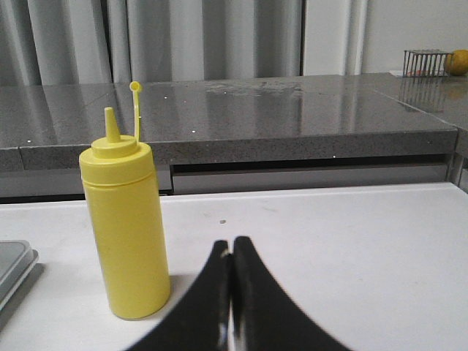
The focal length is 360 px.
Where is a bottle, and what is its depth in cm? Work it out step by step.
Location: (126, 227)
Edge pixels: (106, 107), (144, 317)
Apparent size = √((144 − 106)² + (317 − 107)²) = 213 px
Physical size ≈ 20.3 cm
Distance = focal length × physical size / apparent size = 360 × 20.3 / 213 = 34.3 cm
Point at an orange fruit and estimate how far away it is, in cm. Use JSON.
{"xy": [459, 63], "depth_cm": 100.0}
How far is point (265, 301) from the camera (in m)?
0.076
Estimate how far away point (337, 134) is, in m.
0.565
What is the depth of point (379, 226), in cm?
49.1
